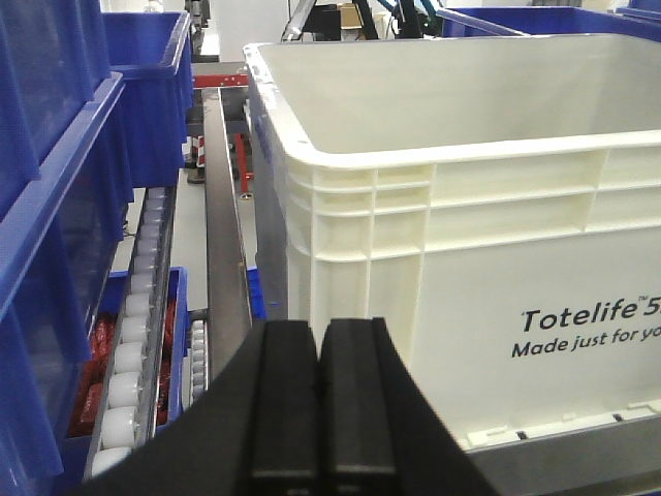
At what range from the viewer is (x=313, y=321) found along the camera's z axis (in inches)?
10.43

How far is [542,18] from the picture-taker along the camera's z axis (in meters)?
1.167

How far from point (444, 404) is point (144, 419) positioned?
22.7 centimetres

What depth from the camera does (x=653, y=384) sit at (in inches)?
14.19

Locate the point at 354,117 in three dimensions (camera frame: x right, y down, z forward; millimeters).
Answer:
(36, -107, 496)

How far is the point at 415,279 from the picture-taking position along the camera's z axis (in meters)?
0.262

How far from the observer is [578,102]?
0.541 metres

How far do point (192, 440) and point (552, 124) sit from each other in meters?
0.562

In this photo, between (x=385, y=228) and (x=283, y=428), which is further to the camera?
(x=385, y=228)

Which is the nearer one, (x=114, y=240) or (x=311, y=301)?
(x=311, y=301)

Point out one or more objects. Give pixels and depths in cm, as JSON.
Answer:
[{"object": "box", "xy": [454, 258], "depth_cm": 26.1}]

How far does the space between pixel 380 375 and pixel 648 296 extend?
0.289 m

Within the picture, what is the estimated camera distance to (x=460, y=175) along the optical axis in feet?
0.771

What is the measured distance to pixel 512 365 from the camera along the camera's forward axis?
12.54 inches

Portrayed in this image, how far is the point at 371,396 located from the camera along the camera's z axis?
0.289 ft

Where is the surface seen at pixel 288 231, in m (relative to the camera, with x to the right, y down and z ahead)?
(-0.015, 0.003, 0.259)

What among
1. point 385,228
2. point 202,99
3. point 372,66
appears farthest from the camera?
point 202,99

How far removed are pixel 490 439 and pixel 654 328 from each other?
12.9 cm
